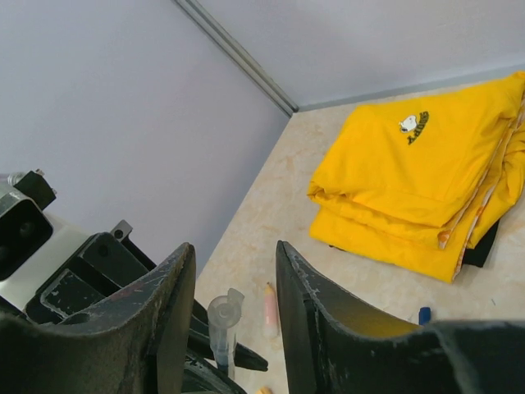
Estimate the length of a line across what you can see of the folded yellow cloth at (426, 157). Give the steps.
Physical size ≈ 27.8 cm
Opposite edges: (340, 131), (523, 187)
Size in pixels = √((523 − 340)² + (187 − 131)²) = 191 px
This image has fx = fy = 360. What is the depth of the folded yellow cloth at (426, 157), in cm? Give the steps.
Depth = focal length × physical size / size in pixels = 360 × 27.8 / 191 = 52.4 cm
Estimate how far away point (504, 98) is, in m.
0.43
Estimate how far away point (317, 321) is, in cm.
7.2
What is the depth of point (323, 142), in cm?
76.8
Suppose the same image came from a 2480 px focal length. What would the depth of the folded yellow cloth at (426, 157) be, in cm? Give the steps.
Depth = focal length × physical size / size in pixels = 2480 × 27.8 / 191 = 361.0 cm
